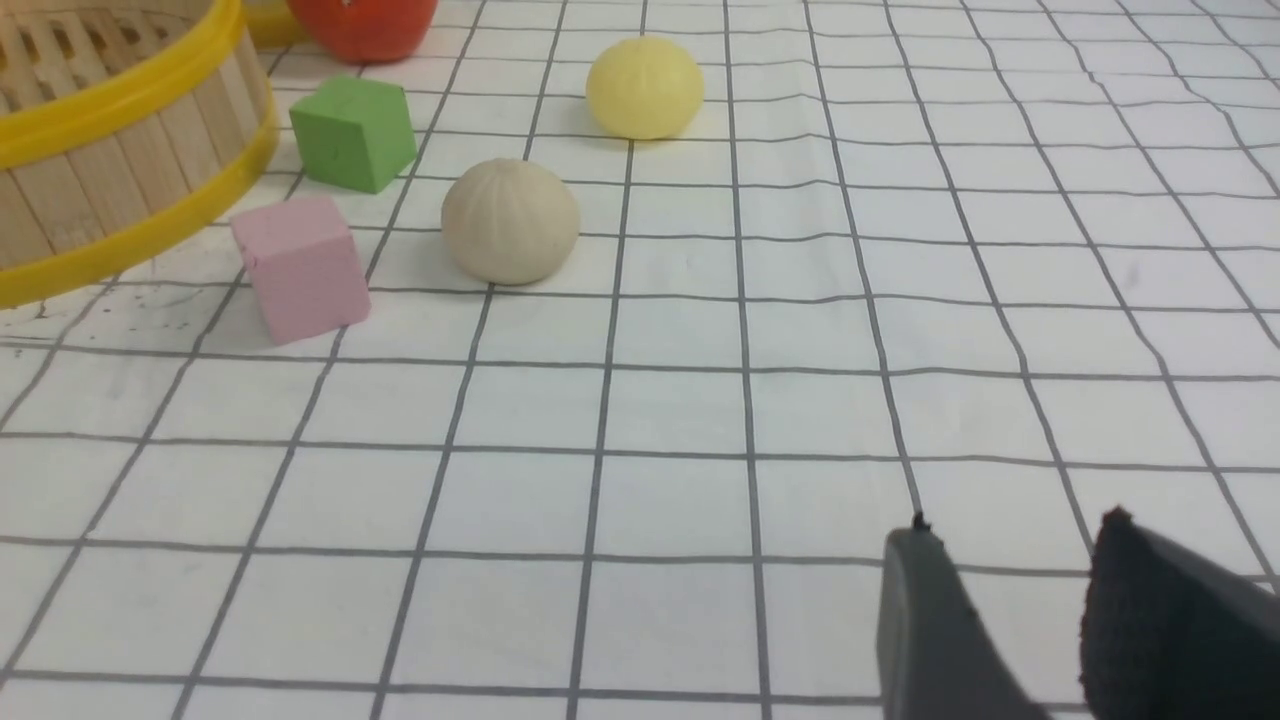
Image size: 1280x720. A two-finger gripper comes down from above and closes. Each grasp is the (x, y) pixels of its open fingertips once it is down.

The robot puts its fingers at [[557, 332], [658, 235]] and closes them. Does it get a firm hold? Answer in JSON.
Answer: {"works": false, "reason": "misses"}

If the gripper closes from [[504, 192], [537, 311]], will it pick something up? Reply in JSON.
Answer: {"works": true}

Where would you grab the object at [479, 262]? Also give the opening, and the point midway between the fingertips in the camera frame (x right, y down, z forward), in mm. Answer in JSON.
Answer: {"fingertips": [[424, 240], [601, 250]], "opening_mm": 69, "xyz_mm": [-57, -51, 351]}

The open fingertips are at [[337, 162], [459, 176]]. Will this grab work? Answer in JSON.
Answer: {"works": false, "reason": "finger_hits_object"}

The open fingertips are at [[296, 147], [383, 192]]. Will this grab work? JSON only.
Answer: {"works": false, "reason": "blocked"}

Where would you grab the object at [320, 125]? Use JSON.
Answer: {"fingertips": [[322, 196], [432, 121]]}

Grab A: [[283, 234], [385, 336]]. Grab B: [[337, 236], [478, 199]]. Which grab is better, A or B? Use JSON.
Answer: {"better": "A", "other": "misses"}

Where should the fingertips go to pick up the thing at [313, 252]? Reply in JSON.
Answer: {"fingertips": [[226, 313], [387, 266]]}

